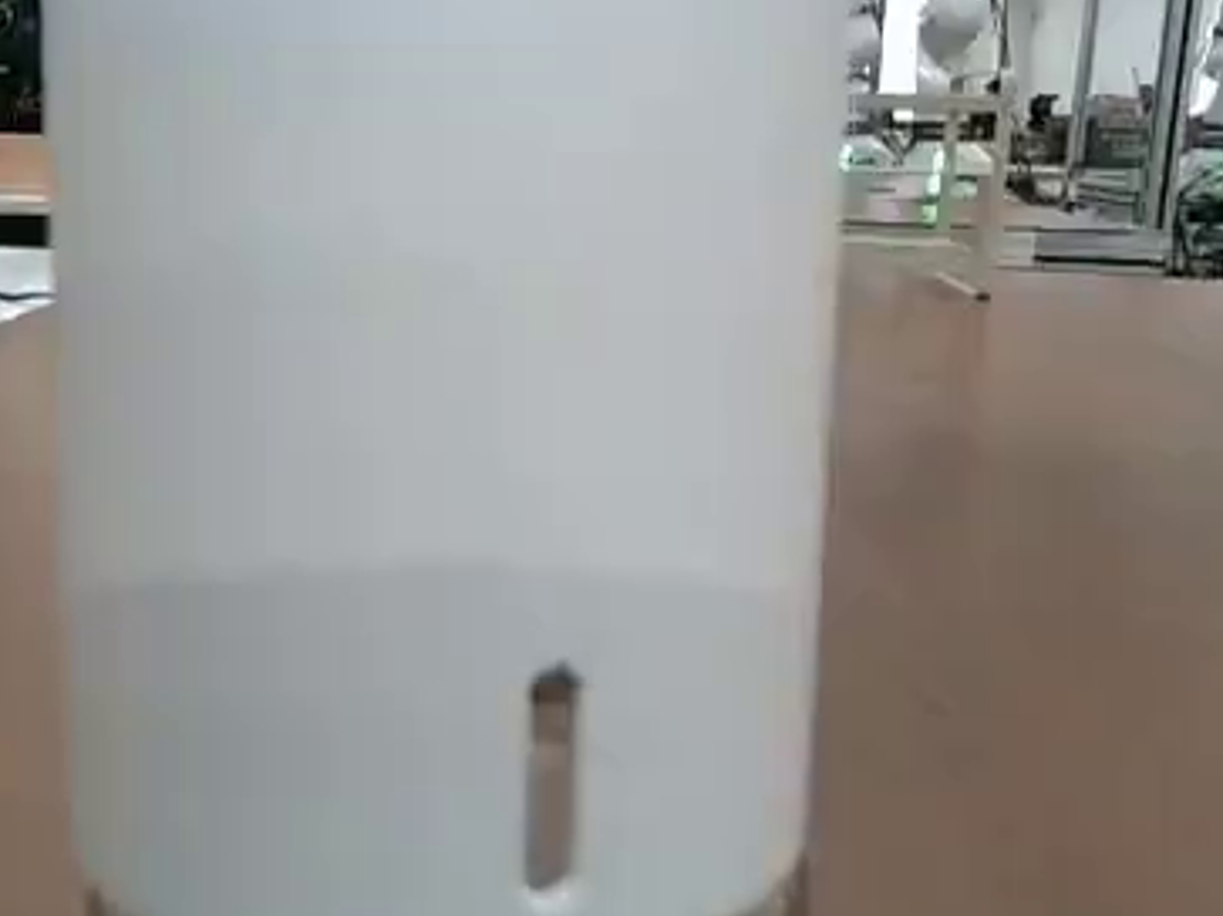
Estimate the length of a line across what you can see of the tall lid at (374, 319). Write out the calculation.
Physical size: about 5.4 cm
Edge pixels: (58, 319), (830, 319)
Size in pixels = 830 - 58 = 772 px
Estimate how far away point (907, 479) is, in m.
0.51
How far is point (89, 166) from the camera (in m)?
0.09
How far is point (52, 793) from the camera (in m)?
0.26
